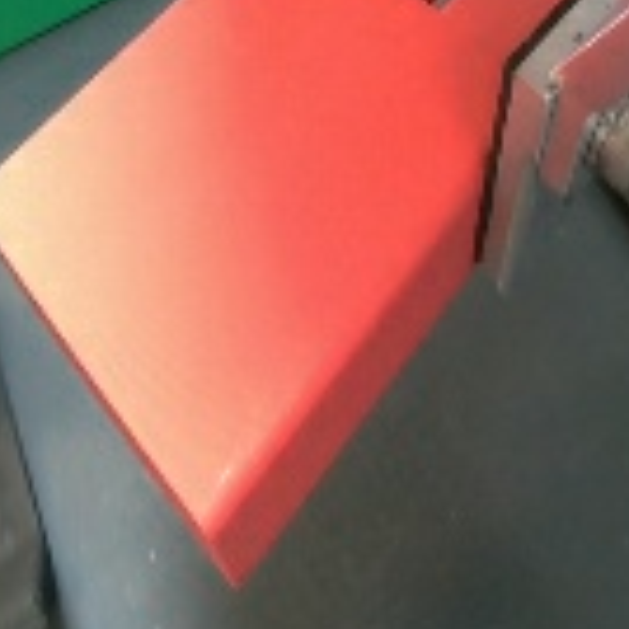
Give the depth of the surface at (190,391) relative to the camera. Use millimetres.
115mm
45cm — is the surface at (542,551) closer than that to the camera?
Yes
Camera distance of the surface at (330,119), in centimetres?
13.2cm
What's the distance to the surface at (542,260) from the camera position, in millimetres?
250mm
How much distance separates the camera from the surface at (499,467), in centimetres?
22.0cm
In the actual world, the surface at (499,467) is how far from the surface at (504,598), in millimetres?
29mm
